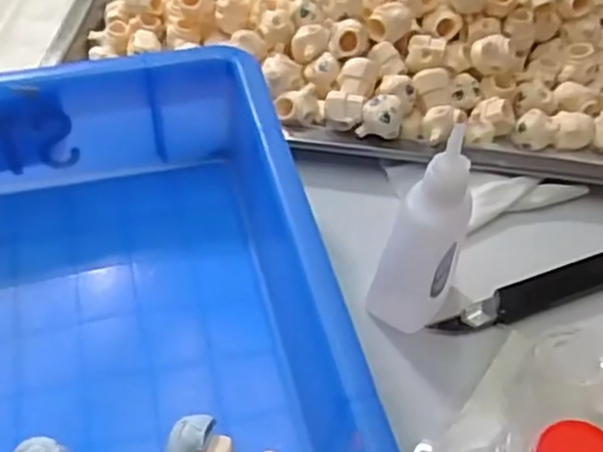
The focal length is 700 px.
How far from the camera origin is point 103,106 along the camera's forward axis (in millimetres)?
319

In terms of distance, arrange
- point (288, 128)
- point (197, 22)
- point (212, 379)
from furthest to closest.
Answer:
point (197, 22) > point (288, 128) > point (212, 379)

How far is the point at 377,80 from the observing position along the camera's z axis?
0.37m

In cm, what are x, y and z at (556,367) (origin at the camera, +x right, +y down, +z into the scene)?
(10.4, 5.9, 29.2)

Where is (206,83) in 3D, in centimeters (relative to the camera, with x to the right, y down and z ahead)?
(-4.5, -6.5, 32.3)

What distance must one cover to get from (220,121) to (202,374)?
0.419 ft

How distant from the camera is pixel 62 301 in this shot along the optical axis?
0.29 metres

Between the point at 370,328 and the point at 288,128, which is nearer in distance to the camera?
the point at 370,328

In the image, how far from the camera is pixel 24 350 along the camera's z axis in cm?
27.5

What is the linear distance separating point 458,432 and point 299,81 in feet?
0.64

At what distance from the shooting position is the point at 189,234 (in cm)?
32.7

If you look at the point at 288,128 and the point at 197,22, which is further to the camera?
the point at 197,22

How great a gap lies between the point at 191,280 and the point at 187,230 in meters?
0.03

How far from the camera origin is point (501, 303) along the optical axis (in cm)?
31.1

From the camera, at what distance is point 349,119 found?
35.5 cm

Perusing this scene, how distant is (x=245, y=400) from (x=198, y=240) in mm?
85

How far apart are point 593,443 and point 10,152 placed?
270mm

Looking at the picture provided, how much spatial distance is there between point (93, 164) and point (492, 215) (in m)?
0.20

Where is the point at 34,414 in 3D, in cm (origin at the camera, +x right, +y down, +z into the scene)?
(-10.5, 7.4, 26.1)

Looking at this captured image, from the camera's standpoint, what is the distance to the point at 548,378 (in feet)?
0.94

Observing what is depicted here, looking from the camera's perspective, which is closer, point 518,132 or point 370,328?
point 370,328

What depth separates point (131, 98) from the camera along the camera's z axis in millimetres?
321

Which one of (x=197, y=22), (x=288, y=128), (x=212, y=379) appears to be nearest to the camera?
(x=212, y=379)
